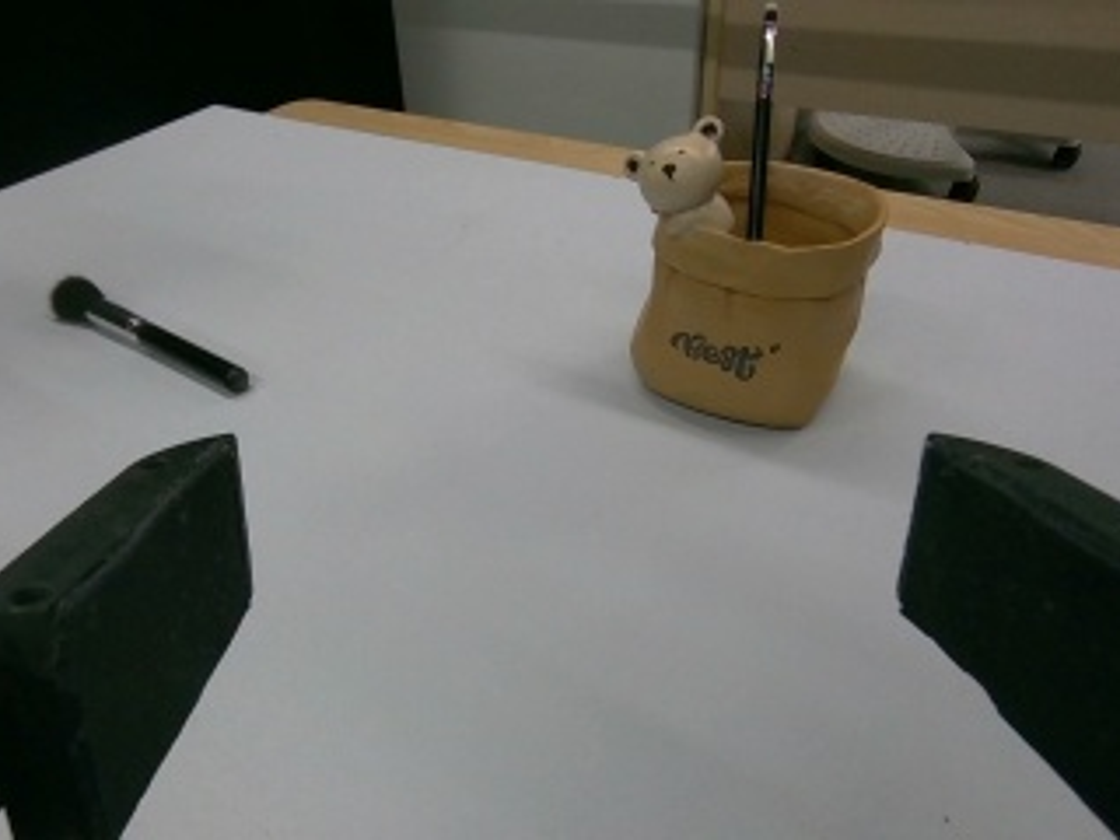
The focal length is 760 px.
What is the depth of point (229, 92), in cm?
142.4
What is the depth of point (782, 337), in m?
0.258
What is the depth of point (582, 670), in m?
0.217
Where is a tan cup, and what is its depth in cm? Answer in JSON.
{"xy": [747, 323], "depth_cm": 25.9}
